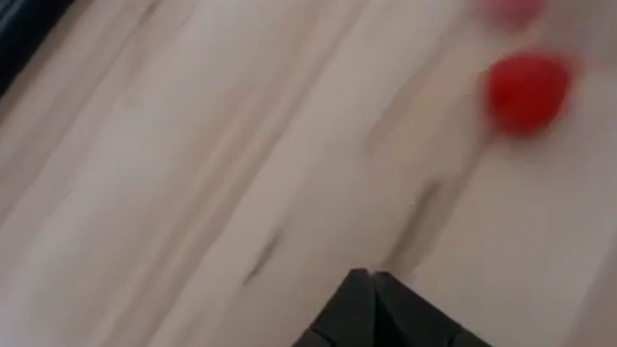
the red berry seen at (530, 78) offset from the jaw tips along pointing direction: 0.04m.
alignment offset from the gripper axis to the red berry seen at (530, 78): Right by 0.05m; up by 0.05m.
